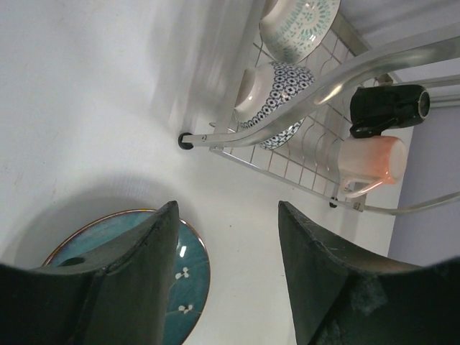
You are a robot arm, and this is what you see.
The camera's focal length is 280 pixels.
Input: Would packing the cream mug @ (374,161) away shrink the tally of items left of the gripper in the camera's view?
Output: No.
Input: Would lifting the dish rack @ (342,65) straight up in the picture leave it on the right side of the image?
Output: Yes.
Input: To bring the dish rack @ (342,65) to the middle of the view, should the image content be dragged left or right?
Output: Left.
